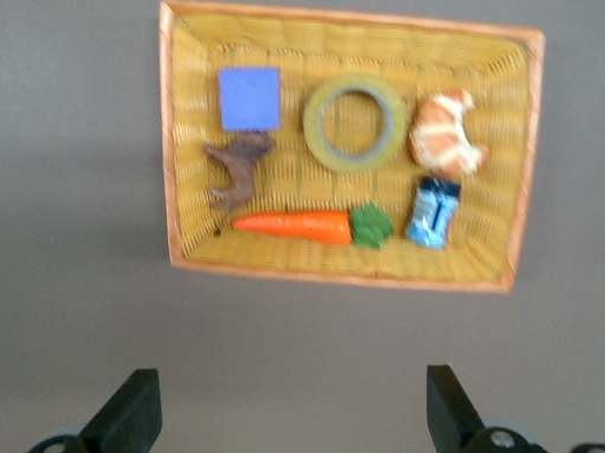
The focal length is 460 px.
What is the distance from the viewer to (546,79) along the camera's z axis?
50.4cm

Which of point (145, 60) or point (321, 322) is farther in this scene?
point (321, 322)

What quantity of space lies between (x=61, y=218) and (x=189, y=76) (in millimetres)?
244

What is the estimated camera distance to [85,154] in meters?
0.550

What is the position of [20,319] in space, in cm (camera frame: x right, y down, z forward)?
(-36.1, 12.0, 60.3)

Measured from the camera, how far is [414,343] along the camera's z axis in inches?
23.20

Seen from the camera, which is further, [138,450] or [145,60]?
[145,60]

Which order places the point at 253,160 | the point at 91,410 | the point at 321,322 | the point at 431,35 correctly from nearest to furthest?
the point at 431,35 → the point at 253,160 → the point at 321,322 → the point at 91,410

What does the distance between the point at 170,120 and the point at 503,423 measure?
575 millimetres

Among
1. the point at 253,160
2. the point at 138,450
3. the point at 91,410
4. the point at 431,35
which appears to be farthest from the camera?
the point at 91,410

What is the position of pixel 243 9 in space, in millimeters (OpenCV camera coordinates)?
(-58, -214, 442)

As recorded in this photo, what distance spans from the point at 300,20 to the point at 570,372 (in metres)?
0.558

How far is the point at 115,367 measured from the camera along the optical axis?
0.613m

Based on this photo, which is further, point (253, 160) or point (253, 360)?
point (253, 360)

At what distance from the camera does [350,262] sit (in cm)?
52.7

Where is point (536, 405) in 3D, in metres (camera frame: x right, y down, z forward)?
(0.316, 0.242, 0.605)

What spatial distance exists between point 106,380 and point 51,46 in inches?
16.61

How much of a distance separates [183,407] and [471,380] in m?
0.386

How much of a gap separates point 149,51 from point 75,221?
0.741 feet

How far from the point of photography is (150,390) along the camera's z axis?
0.480 feet

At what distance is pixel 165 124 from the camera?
0.472 metres

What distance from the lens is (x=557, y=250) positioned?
553mm

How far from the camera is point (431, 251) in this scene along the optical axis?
543 mm
